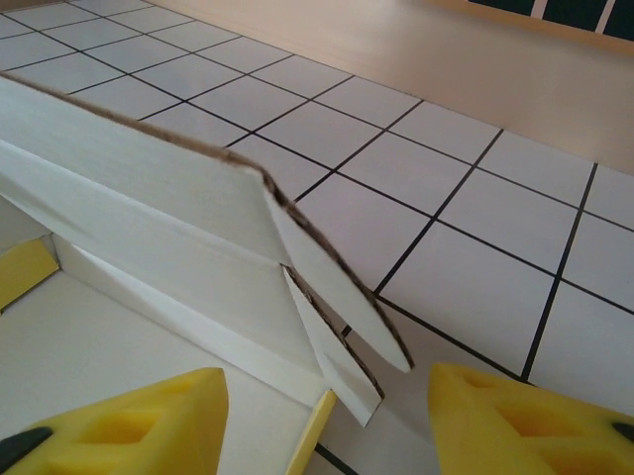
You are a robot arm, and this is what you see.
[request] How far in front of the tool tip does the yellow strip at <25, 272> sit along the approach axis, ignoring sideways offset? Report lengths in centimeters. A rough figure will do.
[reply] That'd be 13 centimeters.
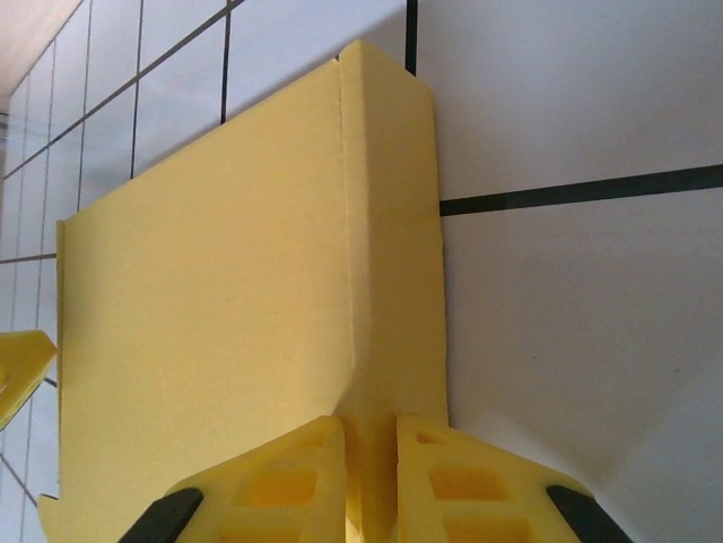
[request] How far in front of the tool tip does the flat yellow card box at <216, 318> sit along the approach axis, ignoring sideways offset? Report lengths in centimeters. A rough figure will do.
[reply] That'd be 4 centimeters.
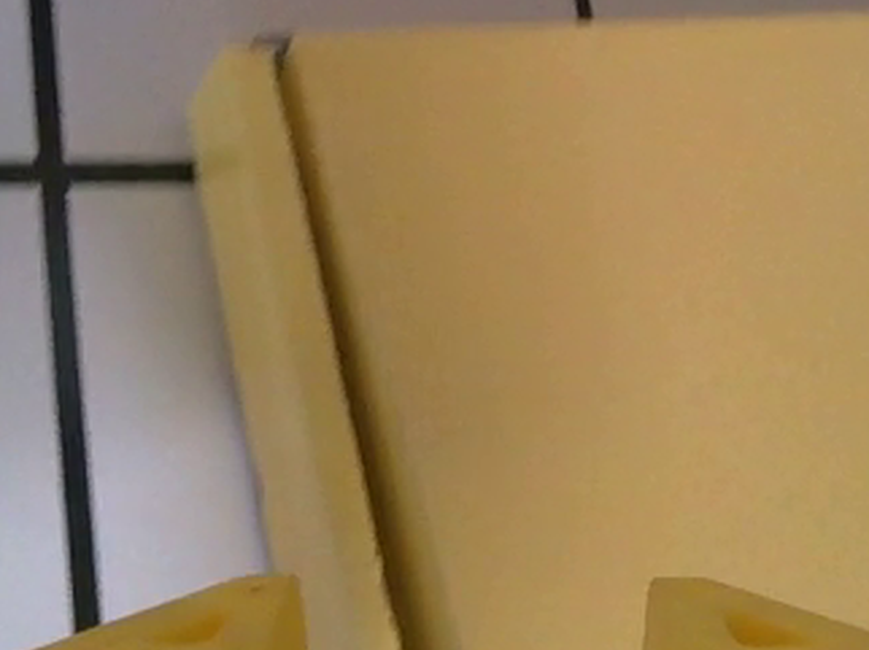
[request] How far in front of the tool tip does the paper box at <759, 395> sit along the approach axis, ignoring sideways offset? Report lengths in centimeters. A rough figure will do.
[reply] That'd be 7 centimeters.
